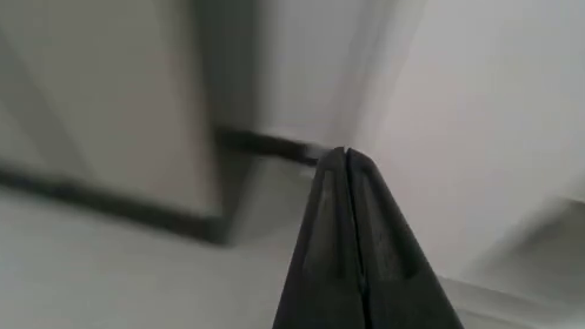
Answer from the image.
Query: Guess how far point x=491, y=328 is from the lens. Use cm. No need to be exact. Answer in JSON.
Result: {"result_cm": 72}
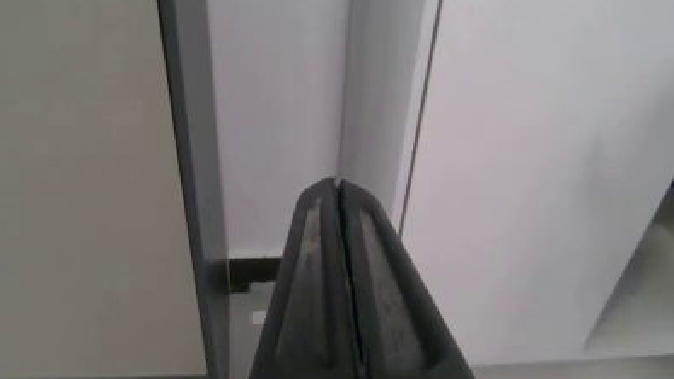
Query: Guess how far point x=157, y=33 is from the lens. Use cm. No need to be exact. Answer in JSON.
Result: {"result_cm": 38}
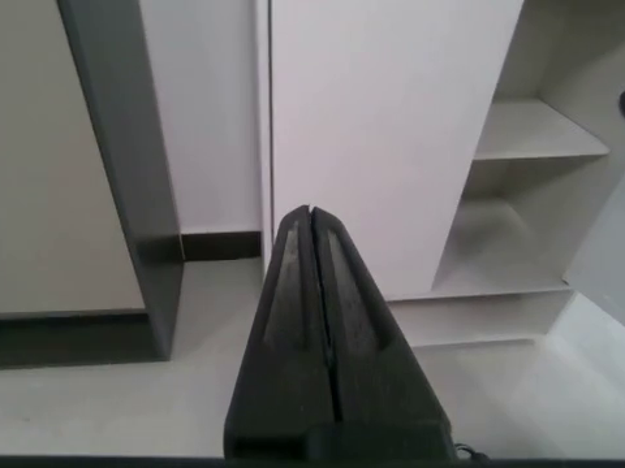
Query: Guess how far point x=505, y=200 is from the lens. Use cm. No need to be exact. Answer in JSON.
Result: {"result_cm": 84}
